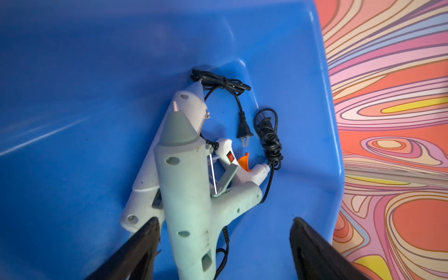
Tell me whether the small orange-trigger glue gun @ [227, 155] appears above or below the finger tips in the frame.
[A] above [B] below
A
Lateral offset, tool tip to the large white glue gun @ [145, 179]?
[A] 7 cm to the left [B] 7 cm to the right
A
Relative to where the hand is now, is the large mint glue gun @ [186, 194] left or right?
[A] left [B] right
A
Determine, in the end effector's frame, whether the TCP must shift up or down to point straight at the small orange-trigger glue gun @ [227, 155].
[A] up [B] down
B
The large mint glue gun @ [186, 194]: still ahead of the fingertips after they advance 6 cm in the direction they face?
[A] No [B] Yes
A
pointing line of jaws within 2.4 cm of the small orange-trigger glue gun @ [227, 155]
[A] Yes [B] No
B
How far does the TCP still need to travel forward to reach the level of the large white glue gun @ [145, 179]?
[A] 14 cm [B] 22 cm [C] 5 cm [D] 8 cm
C
